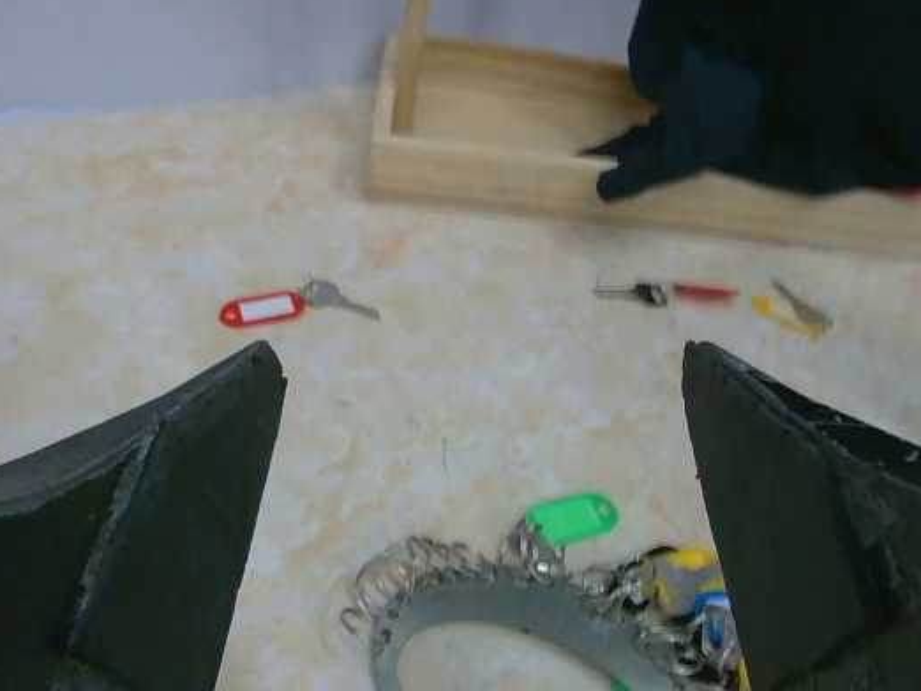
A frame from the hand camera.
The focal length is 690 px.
Tell me the along-axis distance from the gripper's tips to the red tag at (276, 307). Answer in cm.
16.4
Which way must you shift to be aligned with the green tag at (572, 519): left or right?
right
Would the green tag at (572, 519) remain out ahead of the end effector after it moves 8 centimetres forward?
No
State whether the red tag at (276, 307) appears left or right of the gripper.
left
